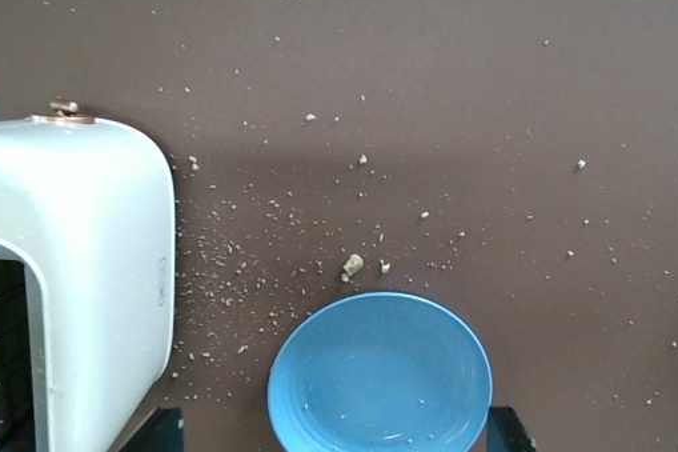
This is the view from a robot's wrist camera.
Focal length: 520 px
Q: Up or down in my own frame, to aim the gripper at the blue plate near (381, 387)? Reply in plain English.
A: To aim directly at the blue plate near (381, 387), the end effector must shift, in its own frame, down.
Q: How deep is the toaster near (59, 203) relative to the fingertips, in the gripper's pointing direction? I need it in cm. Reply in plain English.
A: Counting only the direction the gripper points, the toaster near (59, 203) is ahead of the jaw tips by 10.2 cm.
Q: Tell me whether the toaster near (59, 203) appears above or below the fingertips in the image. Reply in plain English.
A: In the image, the toaster near (59, 203) is above the fingertips.
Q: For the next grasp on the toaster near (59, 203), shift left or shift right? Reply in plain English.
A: In this image, the toaster near (59, 203) sits on the gripper's left.
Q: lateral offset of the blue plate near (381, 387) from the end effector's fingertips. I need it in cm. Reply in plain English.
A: I need to move sideways to line up with the blue plate near (381, 387), and the move is 2.1 cm right.
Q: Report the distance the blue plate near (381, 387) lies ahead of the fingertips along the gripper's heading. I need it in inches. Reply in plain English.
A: The forward distance from the fingertips along the gripper's pointing direction to the blue plate near (381, 387) is 11.7 in.
